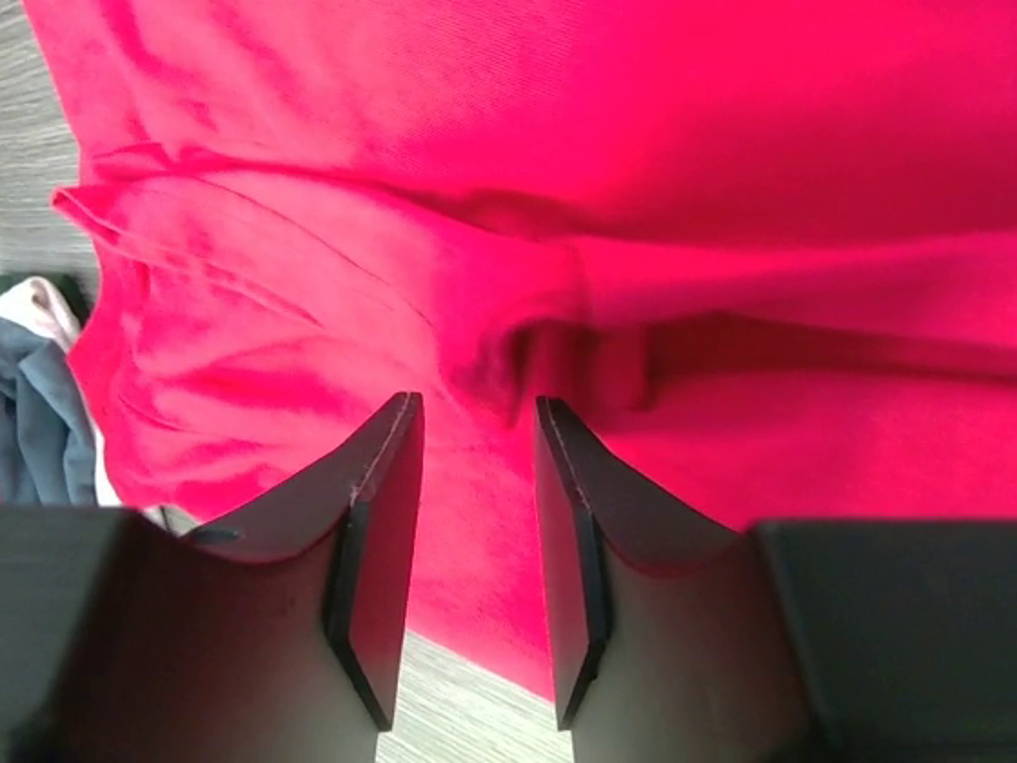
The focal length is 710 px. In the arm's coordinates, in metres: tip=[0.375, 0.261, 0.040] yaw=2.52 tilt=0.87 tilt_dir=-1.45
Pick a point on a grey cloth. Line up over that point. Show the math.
Grey cloth: at (35, 426)
Going straight down, the gripper lands at: (494, 402)
Offset right in the image: about -0.219 m
Offset up in the image: about -0.061 m
Image right, in the arm's axes = (cos(yaw), sin(yaw)) = (cos(2.52), sin(2.52)) = (-0.813, 0.582)
Image up, in the arm's axes = (-sin(yaw), cos(yaw)) = (-0.582, -0.813)
Move = offset right * image right + offset up * image up = -0.219 * (-0.813, 0.582) + (-0.061) * (-0.582, -0.813) = (0.214, -0.078) m
Goal = tip + move = (0.375, 0.261) + (0.214, -0.078) = (0.589, 0.183) m
Length of the move = sqrt(0.214^2 + (-0.078)^2) = 0.228 m
Lined up already (within 0.02 m)? 0.228 >= 0.02, so no
